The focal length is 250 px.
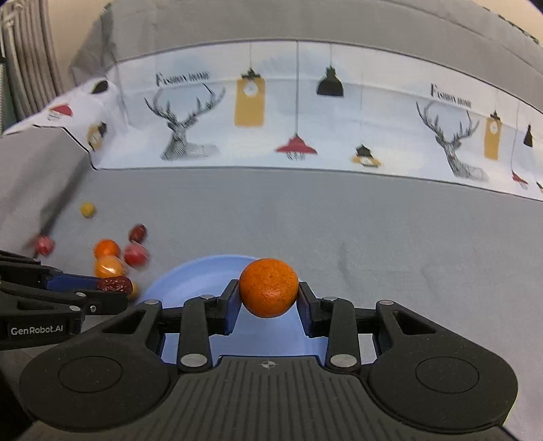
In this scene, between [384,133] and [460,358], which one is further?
[384,133]

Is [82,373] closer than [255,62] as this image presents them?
Yes

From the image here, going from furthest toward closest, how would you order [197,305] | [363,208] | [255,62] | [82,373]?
[255,62] → [363,208] → [197,305] → [82,373]

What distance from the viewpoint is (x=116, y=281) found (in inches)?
6.96

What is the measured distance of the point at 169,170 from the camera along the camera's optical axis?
0.451 meters

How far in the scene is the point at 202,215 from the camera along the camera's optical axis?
0.363m

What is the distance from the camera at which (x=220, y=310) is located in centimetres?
9.9

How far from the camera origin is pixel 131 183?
0.425 meters

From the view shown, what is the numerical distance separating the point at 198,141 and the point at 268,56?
0.786ft

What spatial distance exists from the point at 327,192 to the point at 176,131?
1.184ft

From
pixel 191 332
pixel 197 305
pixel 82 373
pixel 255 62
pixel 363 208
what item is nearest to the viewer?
pixel 82 373

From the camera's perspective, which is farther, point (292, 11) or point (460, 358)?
point (292, 11)

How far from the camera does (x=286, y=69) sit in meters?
0.456

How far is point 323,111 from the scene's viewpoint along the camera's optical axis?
484 mm

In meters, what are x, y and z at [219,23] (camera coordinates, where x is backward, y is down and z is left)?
(-0.402, -0.436, 0.109)

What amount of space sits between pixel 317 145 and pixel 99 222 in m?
0.431

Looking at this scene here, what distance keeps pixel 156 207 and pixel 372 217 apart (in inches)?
13.14

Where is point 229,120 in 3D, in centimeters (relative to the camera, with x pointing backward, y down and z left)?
(-50.4, -23.0, 8.6)

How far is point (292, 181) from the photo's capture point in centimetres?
41.3

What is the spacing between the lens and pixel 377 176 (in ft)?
1.393

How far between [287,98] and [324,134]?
0.109 m

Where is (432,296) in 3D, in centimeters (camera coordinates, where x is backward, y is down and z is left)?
(-25.5, 8.3, -19.8)

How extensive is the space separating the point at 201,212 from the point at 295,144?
242mm
